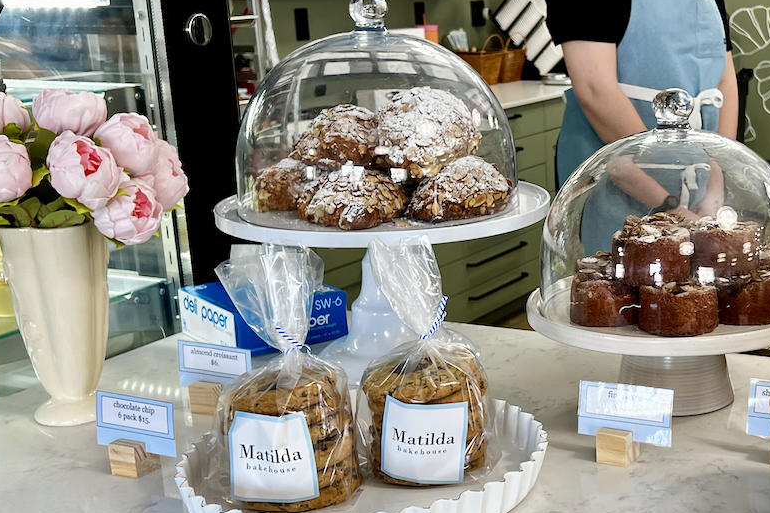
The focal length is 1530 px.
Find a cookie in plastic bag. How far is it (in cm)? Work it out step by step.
Position in the image: (286, 393)
Edge pixels: (270, 246), (295, 512)
Apparent size = √((295 − 270)² + (512 − 246)²) = 267 px
Actual size ≈ 22.4 cm
Depth = focal length × actual size / apparent size = 1530 × 22.4 / 267 = 128.4 cm
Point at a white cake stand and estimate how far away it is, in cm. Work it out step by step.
Position in the image: (372, 302)
Edge pixels: (222, 232), (545, 216)
Apparent size = √((545 − 222)² + (232 − 216)²) = 323 px
Actual size ≈ 33.2 cm
Depth = focal length × actual size / apparent size = 1530 × 33.2 / 323 = 157.3 cm
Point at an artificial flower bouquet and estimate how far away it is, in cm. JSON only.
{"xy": [36, 171], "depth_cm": 151.6}
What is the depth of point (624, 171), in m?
1.61
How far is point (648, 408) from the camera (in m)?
1.43
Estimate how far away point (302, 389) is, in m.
1.27
